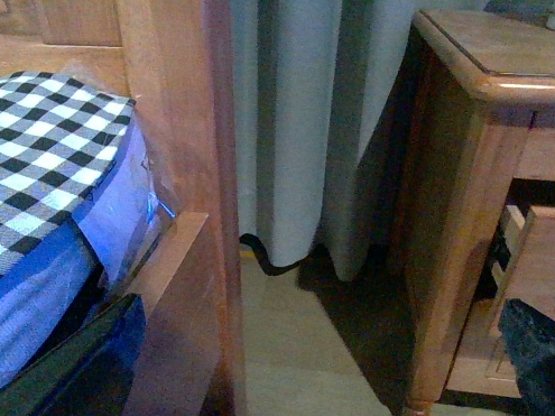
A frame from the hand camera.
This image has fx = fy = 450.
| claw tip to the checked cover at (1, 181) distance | 7.0 inches |
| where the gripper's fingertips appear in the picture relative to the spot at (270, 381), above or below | above |
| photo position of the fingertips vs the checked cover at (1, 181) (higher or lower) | lower |
